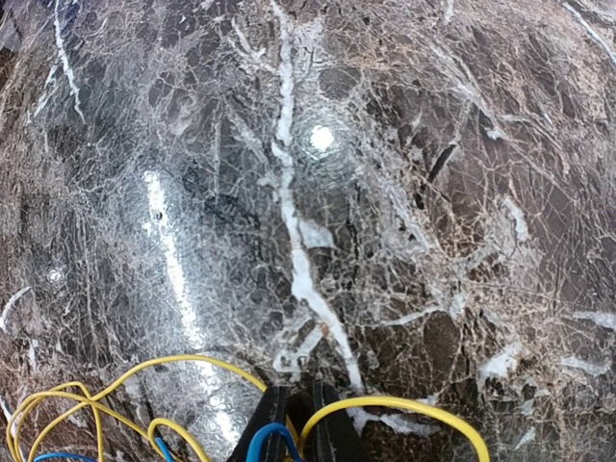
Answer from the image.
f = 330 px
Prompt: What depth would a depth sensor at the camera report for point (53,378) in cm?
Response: About 12.5 centimetres.

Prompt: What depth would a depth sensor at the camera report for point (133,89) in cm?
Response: About 14.3 centimetres.

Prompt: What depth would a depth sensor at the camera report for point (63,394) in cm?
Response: About 12.1 centimetres.

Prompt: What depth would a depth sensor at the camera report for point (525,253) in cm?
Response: About 8.9 centimetres.

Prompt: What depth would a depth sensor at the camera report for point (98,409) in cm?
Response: About 11.5 centimetres.

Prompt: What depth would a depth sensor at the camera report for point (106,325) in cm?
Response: About 12.1 centimetres.

